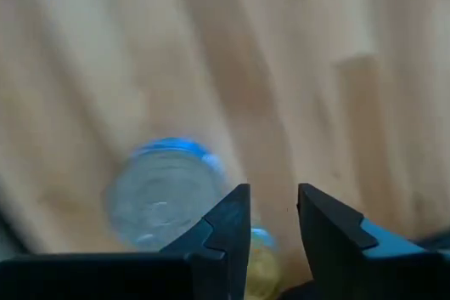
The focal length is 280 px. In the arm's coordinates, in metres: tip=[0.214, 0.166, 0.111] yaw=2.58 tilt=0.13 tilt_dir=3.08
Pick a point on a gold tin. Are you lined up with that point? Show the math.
Gold tin: pixel (261, 259)
Going straight down, the gripper lands at: (249, 126)
Gap right in the image ≈ 0.007 m
Gap up in the image ≈ -0.109 m
Image right, in the arm's axes = (cos(yaw), sin(yaw)) = (cos(2.58), sin(2.58)) = (-0.846, 0.533)
Image up, in the arm's axes = (-sin(yaw), cos(yaw)) = (-0.533, -0.846)
Move = gap right · image right + gap up · image up = 0.007 · (-0.846, 0.533) + (-0.109) · (-0.533, -0.846) = (0.052, 0.096) m
Goal = tip + move = (0.214, 0.166) + (0.052, 0.096) = (0.266, 0.262) m
Length of the move = √(0.052² + 0.096²) = 0.109 m
Lined up (within 0.02 m)? 0.109 ≥ 0.02, so no
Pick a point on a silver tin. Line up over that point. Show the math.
Silver tin: pixel (163, 194)
Going straight down, the gripper lands at: (249, 126)
Gap right in the image ≈ -0.065 m
Gap up in the image ≈ -0.040 m
Image right, in the arm's axes = (cos(yaw), sin(yaw)) = (cos(2.58), sin(2.58)) = (-0.846, 0.533)
Image up, in the arm's axes = (-sin(yaw), cos(yaw)) = (-0.533, -0.846)
Move = gap right · image right + gap up · image up = -0.065 · (-0.846, 0.533) + (-0.040) · (-0.533, -0.846) = (0.076, -0.001) m
Goal = tip + move = (0.214, 0.166) + (0.076, -0.001) = (0.290, 0.165) m
Length of the move = √(0.076² + (-0.001)²) = 0.076 m
Lined up before moving (within 0.02 m)? 0.076 ≥ 0.02, so no
